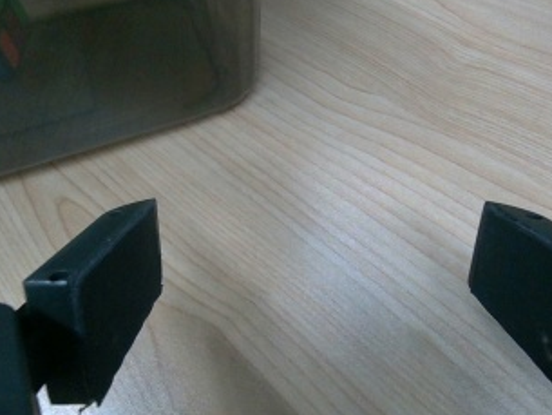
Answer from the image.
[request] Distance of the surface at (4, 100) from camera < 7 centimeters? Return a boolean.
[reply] false
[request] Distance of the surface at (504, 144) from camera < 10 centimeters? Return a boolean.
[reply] false
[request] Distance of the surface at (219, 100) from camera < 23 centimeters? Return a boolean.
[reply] true
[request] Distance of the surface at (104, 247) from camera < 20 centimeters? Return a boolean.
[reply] true
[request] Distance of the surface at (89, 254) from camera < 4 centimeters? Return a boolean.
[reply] false
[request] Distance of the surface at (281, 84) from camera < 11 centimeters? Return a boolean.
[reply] false
